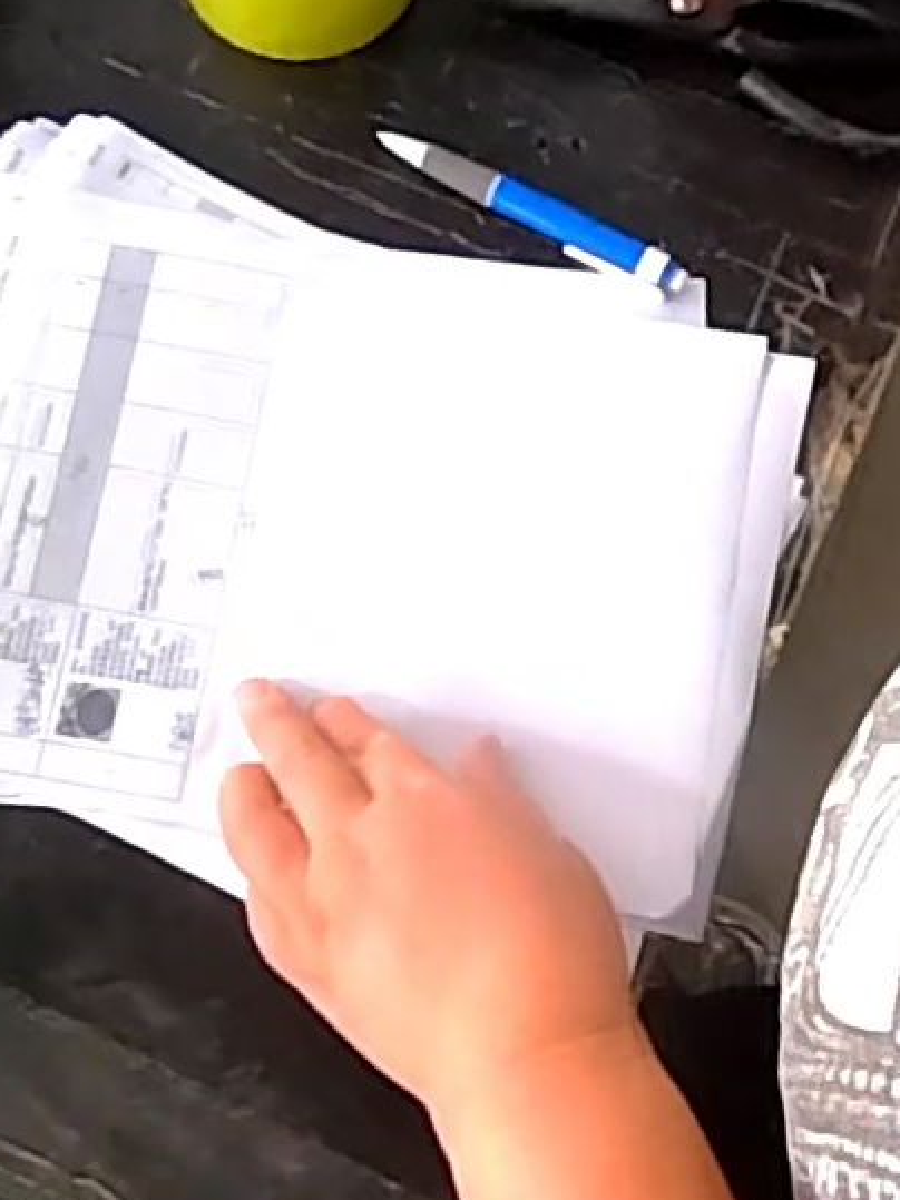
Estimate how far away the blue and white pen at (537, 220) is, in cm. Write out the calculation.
Opposite edges: (376, 134), (684, 289)
Physical size parallel to the image plane ≈ 12.8 cm
Size in pixels = √((684 − 376)² + (289 − 134)²) = 345 px
Focal length ≈ 1290 px
Distance from the camera = focal length × physical size / size in pixels = 1290 × 12.8 / 345 = 47.9 cm
